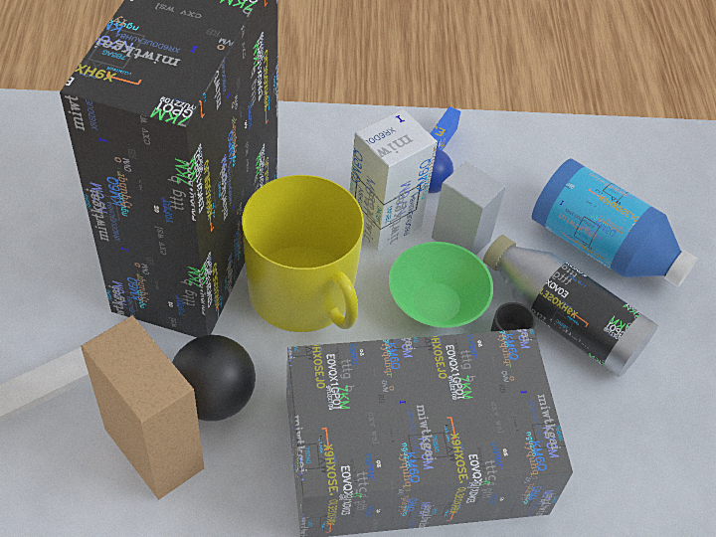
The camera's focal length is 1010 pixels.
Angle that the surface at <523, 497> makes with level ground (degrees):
90°
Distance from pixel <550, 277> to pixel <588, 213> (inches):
3.1 in
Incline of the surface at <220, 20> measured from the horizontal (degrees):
0°
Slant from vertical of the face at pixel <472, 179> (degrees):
90°
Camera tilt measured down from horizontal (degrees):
54°
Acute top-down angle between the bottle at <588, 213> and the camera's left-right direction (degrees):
39°
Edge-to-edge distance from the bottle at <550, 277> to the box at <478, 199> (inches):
0.6 in
